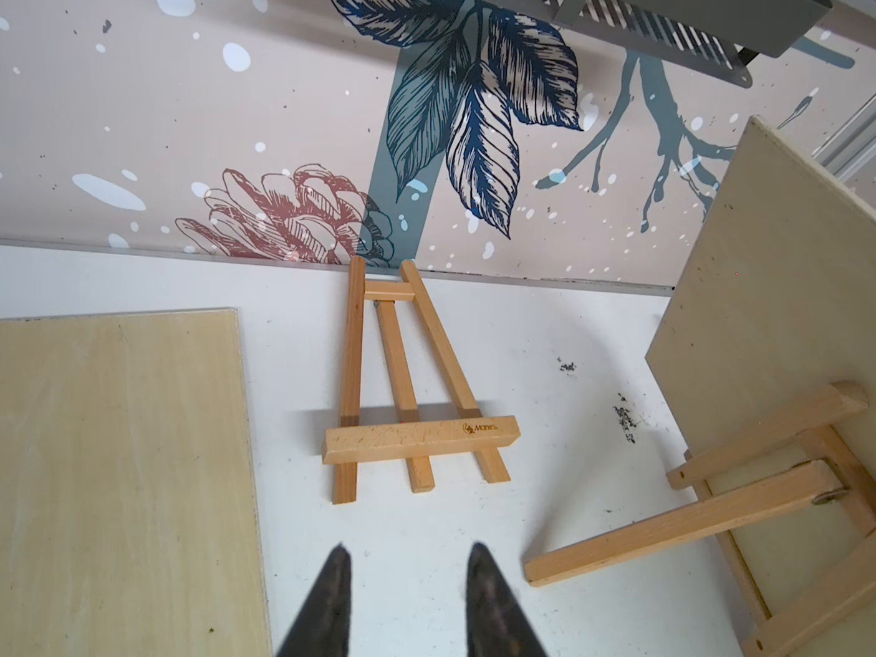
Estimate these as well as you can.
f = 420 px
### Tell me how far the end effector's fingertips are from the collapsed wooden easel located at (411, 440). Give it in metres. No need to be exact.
0.28 m.

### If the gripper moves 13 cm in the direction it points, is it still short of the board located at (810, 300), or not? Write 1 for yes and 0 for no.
1

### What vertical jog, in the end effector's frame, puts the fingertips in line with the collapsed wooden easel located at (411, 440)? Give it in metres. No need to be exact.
Down by 0.17 m.

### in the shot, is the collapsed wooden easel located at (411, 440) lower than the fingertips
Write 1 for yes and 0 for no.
0.

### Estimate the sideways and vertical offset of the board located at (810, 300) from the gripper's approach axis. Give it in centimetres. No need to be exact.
Right by 26 cm and down by 2 cm.

